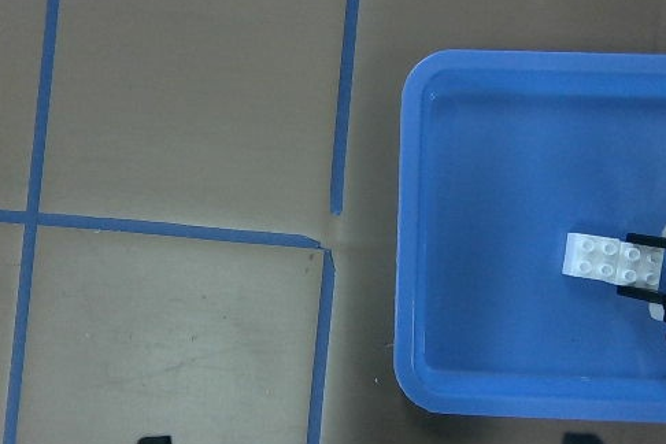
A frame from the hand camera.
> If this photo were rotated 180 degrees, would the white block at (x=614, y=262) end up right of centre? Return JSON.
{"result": "no"}
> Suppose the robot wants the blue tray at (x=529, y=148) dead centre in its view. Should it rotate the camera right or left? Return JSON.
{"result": "right"}
